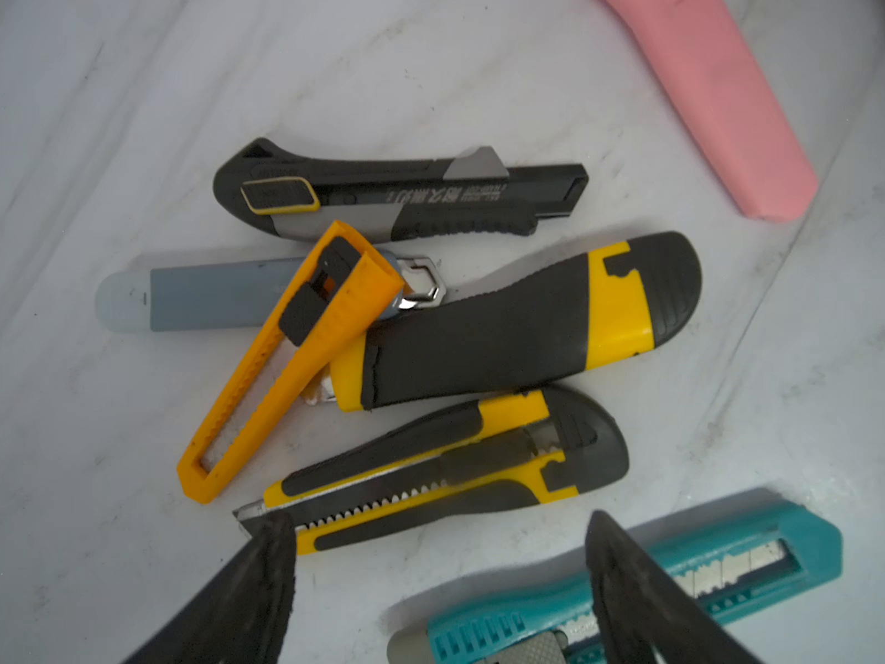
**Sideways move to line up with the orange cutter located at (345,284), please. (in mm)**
Around 36 millimeters to the left.

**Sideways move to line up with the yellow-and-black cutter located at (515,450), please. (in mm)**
Around 27 millimeters to the right.

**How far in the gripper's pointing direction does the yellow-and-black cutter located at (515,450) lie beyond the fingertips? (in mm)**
The yellow-and-black cutter located at (515,450): 39 millimeters.

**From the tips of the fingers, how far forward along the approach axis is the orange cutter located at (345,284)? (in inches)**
Estimated 2.6 inches.

